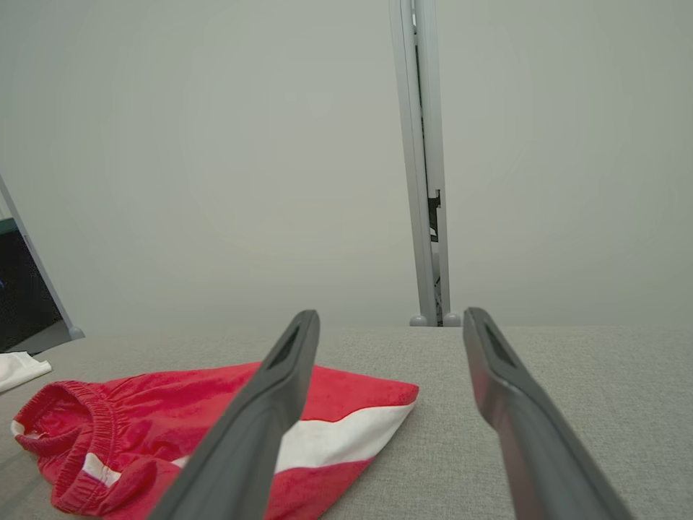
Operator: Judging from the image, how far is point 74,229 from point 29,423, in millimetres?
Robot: 732 millimetres
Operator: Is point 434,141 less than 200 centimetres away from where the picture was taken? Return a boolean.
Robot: true
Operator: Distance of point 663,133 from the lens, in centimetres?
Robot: 52.7 centimetres
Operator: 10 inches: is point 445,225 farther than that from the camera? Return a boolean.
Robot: true
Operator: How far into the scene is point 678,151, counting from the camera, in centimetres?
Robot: 52.6 centimetres
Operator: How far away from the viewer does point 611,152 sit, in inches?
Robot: 22.0 inches
